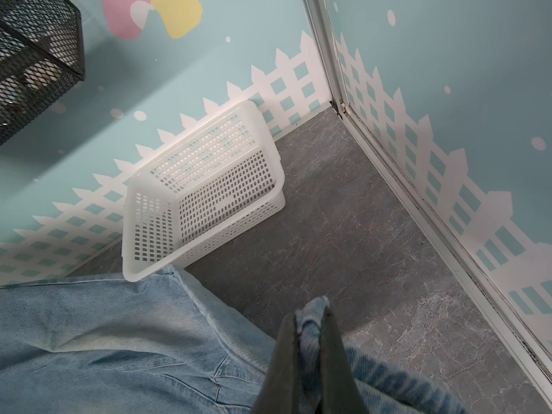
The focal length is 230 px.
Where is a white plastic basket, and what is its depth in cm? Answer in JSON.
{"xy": [206, 190], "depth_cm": 59.9}
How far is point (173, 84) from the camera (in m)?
0.451
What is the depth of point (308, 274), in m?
0.423
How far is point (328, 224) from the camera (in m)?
0.453
